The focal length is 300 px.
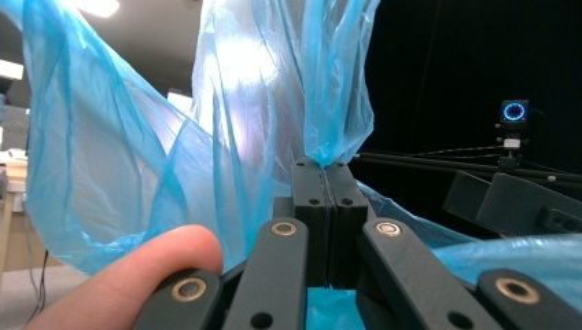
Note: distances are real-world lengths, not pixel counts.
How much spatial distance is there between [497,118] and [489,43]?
28.0 cm

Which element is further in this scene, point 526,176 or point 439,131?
point 439,131

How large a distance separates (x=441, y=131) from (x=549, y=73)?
0.362 meters

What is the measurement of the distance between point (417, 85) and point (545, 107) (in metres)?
0.434

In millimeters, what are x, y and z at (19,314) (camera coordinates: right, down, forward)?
(-1373, 756, 1507)

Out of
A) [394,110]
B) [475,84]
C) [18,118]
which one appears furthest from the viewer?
[18,118]

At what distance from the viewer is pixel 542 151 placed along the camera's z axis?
3.129 ft

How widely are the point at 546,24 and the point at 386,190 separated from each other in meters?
0.779

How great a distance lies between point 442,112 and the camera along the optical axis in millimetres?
1165

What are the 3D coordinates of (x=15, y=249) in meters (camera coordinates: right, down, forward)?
(-1.192, 0.366, 1.284)

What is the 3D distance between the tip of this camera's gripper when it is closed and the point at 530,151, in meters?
1.163

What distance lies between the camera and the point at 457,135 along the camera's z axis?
1.121m

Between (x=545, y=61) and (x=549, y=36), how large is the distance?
0.080 meters

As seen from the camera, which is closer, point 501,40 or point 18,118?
point 501,40

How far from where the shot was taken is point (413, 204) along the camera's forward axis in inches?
47.85

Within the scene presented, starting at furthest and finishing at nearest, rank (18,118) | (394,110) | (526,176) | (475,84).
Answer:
1. (18,118)
2. (394,110)
3. (475,84)
4. (526,176)

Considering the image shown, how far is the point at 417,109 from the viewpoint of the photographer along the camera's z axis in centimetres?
123.3

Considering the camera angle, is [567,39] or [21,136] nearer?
[567,39]

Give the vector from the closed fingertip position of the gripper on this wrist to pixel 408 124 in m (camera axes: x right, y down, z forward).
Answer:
(0.488, -0.179, 1.142)

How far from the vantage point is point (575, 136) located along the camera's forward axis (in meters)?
0.905

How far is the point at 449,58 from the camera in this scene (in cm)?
116.1

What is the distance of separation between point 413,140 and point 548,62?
485 millimetres

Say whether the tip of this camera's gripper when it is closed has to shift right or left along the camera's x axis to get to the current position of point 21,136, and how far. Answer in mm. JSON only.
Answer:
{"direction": "left", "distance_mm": 3542}

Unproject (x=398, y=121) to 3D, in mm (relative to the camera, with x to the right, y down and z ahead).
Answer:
(468, -188, 1288)

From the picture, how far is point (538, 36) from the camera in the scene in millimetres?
979

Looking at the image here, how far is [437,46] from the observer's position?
1196 mm
